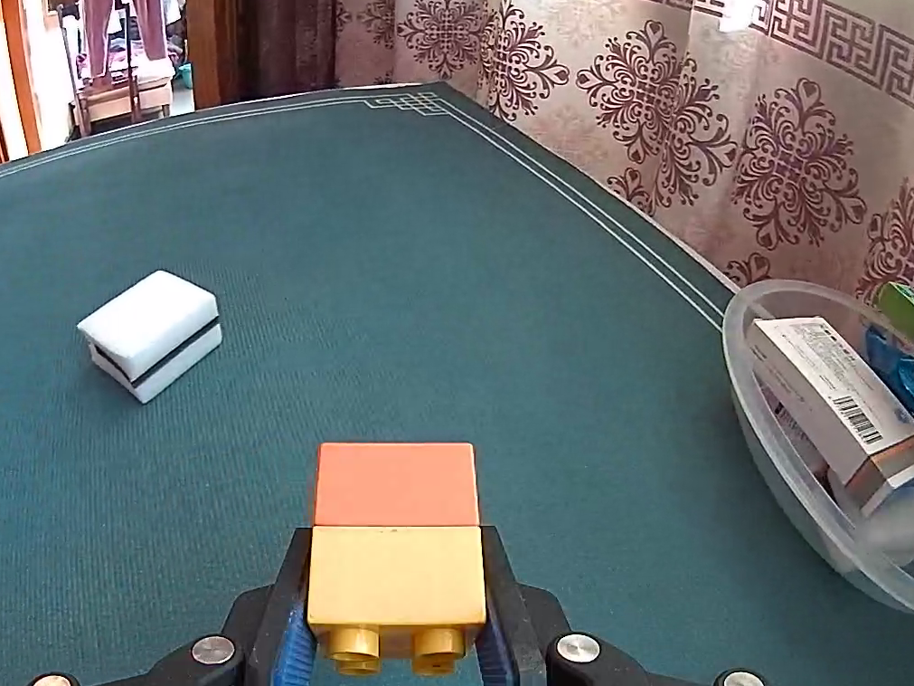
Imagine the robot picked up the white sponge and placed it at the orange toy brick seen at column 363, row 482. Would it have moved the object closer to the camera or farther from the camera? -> closer
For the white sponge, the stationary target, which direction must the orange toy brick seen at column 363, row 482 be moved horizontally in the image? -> left
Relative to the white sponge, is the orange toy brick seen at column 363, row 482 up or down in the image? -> down
